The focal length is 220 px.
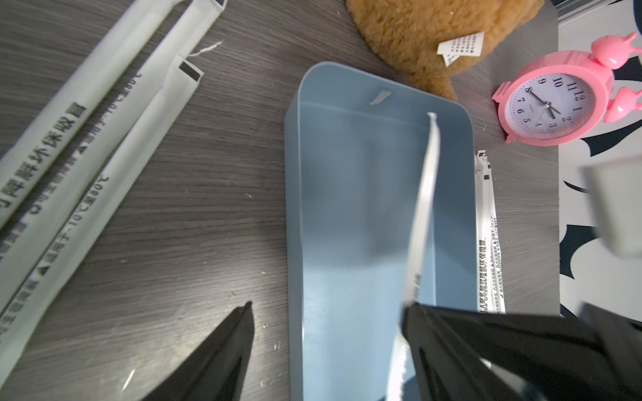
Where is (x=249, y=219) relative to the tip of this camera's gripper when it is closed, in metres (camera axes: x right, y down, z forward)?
(-0.050, -0.035, 0.051)

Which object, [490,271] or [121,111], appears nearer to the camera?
[121,111]

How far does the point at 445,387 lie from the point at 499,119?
1.249 ft

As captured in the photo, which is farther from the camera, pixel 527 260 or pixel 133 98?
pixel 527 260

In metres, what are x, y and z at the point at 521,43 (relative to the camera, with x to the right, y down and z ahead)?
(0.343, -0.248, 0.393)

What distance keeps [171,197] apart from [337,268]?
0.386 feet

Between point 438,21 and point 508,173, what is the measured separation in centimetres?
30.5

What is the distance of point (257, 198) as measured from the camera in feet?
0.488

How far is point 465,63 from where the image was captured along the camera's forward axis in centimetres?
16.7

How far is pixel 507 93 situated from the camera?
313 millimetres

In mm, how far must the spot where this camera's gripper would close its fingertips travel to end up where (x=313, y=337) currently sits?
78

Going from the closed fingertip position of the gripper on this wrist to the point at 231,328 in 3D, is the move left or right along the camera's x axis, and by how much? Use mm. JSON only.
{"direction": "left", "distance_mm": 33}

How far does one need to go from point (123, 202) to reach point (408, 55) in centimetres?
20.6

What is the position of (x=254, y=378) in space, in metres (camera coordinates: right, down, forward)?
(-0.047, 0.112, 0.146)

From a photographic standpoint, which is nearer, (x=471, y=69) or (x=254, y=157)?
(x=254, y=157)

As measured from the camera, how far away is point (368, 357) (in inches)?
7.30

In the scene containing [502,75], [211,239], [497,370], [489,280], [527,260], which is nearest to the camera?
[497,370]

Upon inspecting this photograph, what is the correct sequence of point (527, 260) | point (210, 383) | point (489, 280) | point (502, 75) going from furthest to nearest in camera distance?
1. point (527, 260)
2. point (502, 75)
3. point (489, 280)
4. point (210, 383)

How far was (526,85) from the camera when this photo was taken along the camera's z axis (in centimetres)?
29.9

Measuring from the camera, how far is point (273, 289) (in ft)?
0.503

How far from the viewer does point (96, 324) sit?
0.108 metres

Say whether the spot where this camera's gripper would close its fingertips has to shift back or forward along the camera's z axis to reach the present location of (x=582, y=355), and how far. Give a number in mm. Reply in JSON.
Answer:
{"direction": "back", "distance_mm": 19}

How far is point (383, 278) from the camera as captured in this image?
197mm

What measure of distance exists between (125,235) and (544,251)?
62.7 cm

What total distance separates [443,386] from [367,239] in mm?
117

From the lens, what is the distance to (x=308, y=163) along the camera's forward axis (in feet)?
0.530

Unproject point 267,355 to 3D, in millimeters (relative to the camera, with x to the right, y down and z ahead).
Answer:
(-39, 101, 151)
